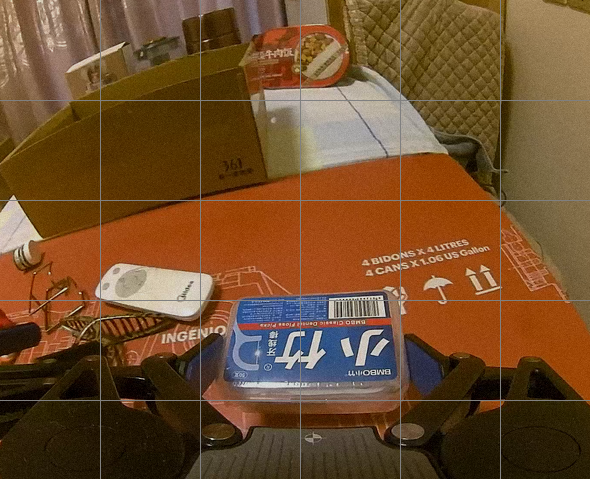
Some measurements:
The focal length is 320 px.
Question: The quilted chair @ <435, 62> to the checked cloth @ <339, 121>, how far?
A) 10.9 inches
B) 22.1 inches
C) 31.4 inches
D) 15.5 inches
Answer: D

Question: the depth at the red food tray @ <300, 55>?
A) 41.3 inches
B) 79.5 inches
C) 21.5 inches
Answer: C

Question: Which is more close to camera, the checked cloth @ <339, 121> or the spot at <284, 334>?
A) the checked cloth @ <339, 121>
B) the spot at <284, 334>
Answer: B

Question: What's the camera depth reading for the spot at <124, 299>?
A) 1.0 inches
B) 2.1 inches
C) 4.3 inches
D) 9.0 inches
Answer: D

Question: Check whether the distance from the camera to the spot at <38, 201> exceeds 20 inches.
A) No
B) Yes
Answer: A

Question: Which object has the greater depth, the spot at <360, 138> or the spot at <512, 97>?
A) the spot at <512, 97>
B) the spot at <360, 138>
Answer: A

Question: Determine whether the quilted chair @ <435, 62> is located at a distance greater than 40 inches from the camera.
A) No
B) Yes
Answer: A

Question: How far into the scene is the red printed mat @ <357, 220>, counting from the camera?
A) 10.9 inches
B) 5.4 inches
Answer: A

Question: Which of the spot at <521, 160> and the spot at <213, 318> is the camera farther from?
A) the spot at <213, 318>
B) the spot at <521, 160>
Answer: B

